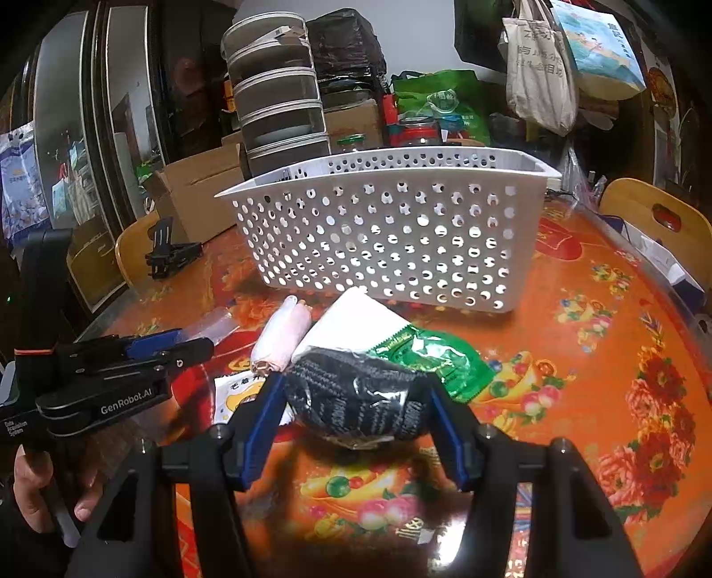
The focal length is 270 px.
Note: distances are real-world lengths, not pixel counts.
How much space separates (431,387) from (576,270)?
0.928ft

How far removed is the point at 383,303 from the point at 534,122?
83.2 cm

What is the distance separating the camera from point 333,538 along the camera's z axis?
101mm

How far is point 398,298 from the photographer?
22.9 cm

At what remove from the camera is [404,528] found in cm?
10.1

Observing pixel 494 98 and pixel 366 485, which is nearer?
pixel 366 485

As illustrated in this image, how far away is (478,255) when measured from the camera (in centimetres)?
17.2

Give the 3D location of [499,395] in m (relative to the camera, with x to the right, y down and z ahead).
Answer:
(0.096, 0.059, 0.152)

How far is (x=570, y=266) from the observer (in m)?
0.250

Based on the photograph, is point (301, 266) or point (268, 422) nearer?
point (268, 422)

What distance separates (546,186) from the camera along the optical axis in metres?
0.124

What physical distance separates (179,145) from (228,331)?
1.112 metres

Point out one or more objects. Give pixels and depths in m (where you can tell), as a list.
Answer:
- green packet (436, 360): 0.167 m
- white perforated basket (392, 231): 0.184 m
- cartoon-printed sachet (235, 395): 0.176 m
- orange flowered cloth (600, 355)
- black folded stand (171, 253): 0.413 m
- folded white cloth (356, 320): 0.195 m

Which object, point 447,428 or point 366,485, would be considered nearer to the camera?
point 447,428

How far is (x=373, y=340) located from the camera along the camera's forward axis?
187 mm

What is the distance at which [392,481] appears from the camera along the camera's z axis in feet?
0.407

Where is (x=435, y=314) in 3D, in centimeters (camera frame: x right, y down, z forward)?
(7.2, 0.7, 22.8)

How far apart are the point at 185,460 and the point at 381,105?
47.47 inches
